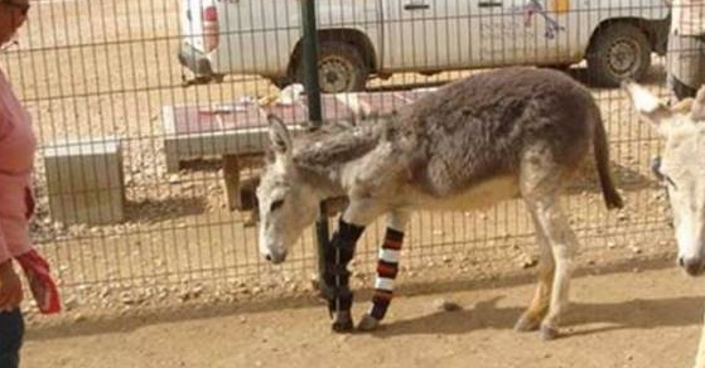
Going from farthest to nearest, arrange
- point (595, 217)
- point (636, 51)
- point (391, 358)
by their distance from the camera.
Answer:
point (636, 51) > point (595, 217) > point (391, 358)

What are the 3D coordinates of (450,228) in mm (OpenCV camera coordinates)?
(738, 336, 7071)

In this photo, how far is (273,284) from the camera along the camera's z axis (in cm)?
602

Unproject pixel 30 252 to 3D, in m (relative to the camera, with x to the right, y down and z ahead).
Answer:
(-1.17, 0.25, 3.38)

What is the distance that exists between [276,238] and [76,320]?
53.7 inches

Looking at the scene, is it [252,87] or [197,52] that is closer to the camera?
[197,52]

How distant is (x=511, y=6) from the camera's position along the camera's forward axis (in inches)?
454

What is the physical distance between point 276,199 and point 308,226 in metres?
0.33

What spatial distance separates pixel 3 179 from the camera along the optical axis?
3198mm

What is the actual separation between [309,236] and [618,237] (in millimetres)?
2163

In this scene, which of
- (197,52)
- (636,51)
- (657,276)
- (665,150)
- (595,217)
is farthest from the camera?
(636,51)

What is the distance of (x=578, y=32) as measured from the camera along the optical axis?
39.0 feet

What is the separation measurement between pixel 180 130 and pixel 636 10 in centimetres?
592

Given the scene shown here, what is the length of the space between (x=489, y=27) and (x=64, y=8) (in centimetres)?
549

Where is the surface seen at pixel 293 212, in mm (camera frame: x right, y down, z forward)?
(-338, 162, 5343)

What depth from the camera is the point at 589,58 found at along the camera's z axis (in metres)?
11.9

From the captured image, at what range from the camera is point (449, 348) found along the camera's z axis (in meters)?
5.10

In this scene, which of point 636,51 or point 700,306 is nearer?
point 700,306

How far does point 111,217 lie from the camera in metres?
7.30

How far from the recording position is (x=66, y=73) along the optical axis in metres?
15.5

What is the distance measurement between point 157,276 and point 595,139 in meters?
2.90

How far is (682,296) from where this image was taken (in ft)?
18.5
